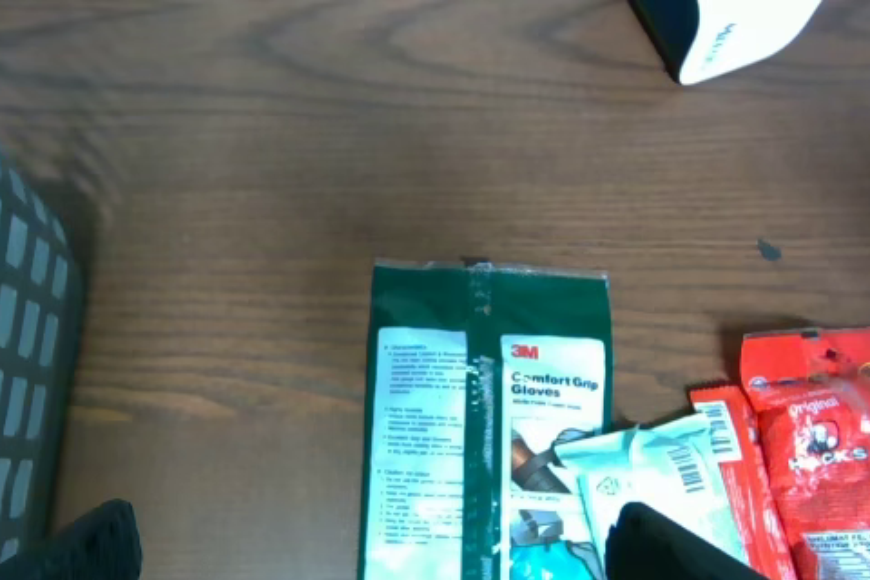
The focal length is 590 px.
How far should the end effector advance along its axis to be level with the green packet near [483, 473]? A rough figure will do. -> About 7 inches.
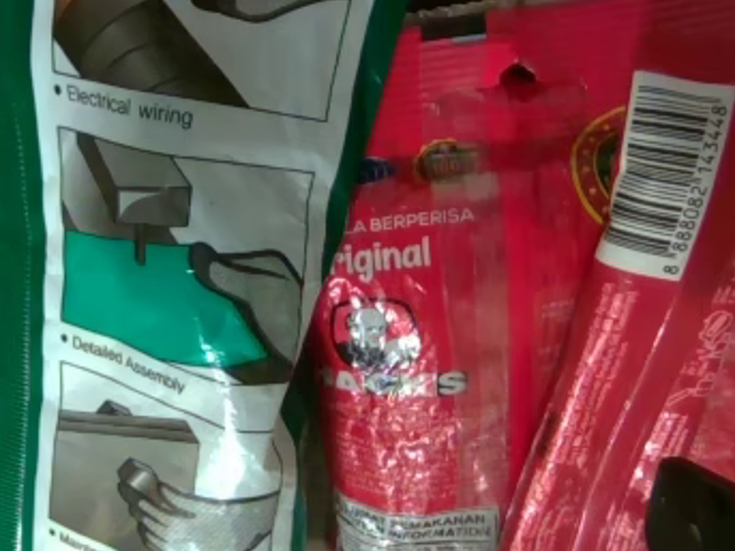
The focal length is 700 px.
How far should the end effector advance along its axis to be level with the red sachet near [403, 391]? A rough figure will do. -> About 2 inches.
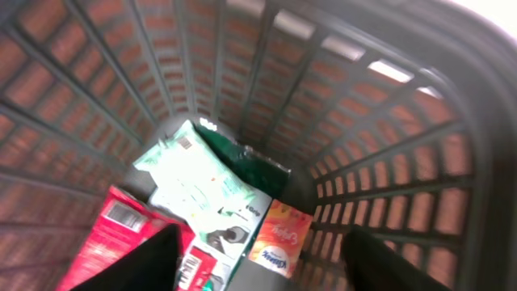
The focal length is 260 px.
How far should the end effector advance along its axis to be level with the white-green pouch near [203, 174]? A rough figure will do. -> About 8 inches.
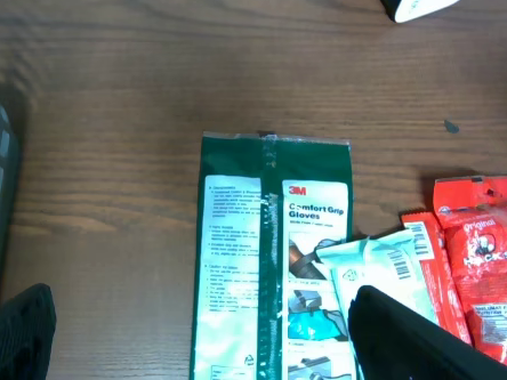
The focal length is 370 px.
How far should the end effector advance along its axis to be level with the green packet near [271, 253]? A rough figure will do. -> About 7 inches.
